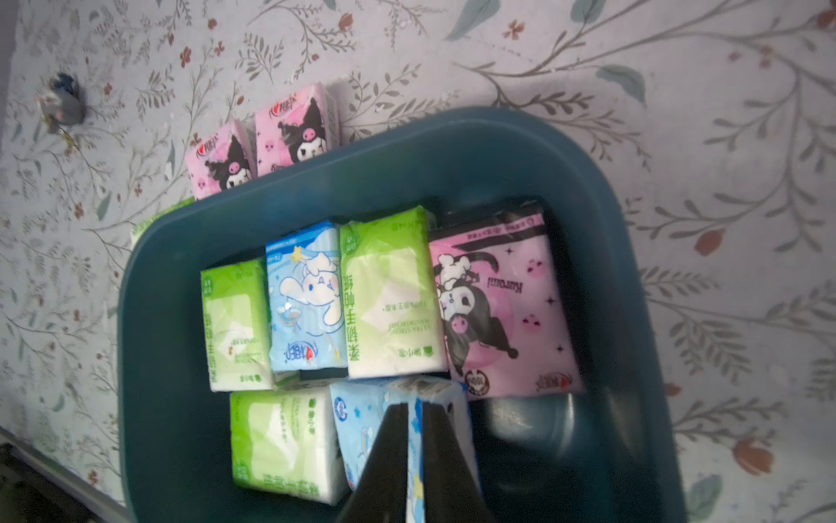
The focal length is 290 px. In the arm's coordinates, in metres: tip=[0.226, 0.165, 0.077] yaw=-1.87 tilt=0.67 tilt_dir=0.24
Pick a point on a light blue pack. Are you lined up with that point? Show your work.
Light blue pack: at (303, 258)
Where the gripper would land if lowered straight down: (441, 394)
Gap right in the picture ≈ -0.081 m
Gap up in the picture ≈ 0.055 m
Picture right, in the arm's axes = (cos(yaw), sin(yaw)) = (cos(-1.87), sin(-1.87)) = (-0.295, -0.956)
Picture up, in the arm's axes = (-sin(yaw), cos(yaw)) = (0.956, -0.295)
Move = gap right × picture right + gap up × picture up = -0.081 × (-0.295, -0.956) + 0.055 × (0.956, -0.295) = (0.076, 0.061) m
Goal = tip + move = (0.226, 0.165) + (0.076, 0.061) = (0.302, 0.226) m
Length of the move = √(0.076² + 0.061²) = 0.097 m
Lined up (within 0.02 m)? 0.097 ≥ 0.02, so no
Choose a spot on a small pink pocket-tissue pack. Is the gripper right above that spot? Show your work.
Small pink pocket-tissue pack: at (506, 333)
Where the gripper would land if lowered straight down: (441, 394)
Gap right in the picture ≈ 0.026 m
Gap up in the picture ≈ 0.024 m
Picture right, in the arm's axes = (cos(yaw), sin(yaw)) = (cos(-1.87), sin(-1.87)) = (-0.295, -0.956)
Picture up, in the arm's axes = (-sin(yaw), cos(yaw)) = (0.956, -0.295)
Move = gap right × picture right + gap up × picture up = 0.026 × (-0.295, -0.956) + 0.024 × (0.956, -0.295) = (0.015, -0.032) m
Goal = tip + move = (0.226, 0.165) + (0.015, -0.032) = (0.241, 0.133) m
Length of the move = √(0.015² + (-0.032)²) = 0.035 m
Lined up (within 0.02 m)? 0.035 ≥ 0.02, so no
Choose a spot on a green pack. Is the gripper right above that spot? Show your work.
Green pack: at (390, 302)
Where the gripper would land if lowered straight down: (441, 394)
Gap right in the picture ≈ -0.026 m
Gap up in the picture ≈ 0.035 m
Picture right, in the arm's axes = (cos(yaw), sin(yaw)) = (cos(-1.87), sin(-1.87)) = (-0.295, -0.956)
Picture up, in the arm's axes = (-sin(yaw), cos(yaw)) = (0.956, -0.295)
Move = gap right × picture right + gap up × picture up = -0.026 × (-0.295, -0.956) + 0.035 × (0.956, -0.295) = (0.041, 0.015) m
Goal = tip + move = (0.226, 0.165) + (0.041, 0.015) = (0.267, 0.180) m
Length of the move = √(0.041² + 0.015²) = 0.044 m
Lined up (within 0.02 m)? 0.044 ≥ 0.02, so no
